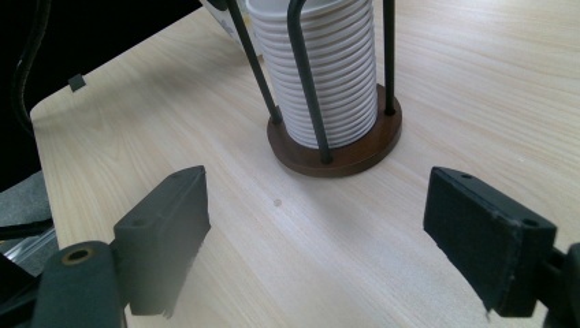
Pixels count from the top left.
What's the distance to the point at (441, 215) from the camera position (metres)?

0.089 metres

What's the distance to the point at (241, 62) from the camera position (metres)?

0.352 metres

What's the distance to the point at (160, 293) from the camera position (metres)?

0.069 metres

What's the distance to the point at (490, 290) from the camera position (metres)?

0.071 metres

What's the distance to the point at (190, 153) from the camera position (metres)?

0.271 metres

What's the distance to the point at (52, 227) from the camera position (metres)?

1.127 metres

